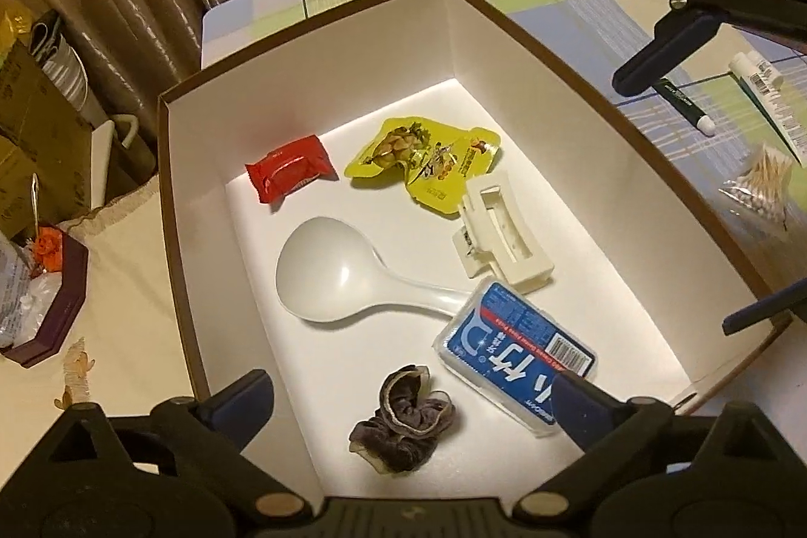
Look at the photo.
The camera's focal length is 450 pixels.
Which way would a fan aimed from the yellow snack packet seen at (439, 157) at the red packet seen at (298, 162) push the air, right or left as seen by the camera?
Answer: Left.
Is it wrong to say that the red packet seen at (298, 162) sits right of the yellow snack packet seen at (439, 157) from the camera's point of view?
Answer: Yes.
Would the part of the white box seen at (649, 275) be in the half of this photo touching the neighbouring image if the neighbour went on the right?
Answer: Yes.
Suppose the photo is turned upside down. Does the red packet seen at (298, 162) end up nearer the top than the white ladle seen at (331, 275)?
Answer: No.
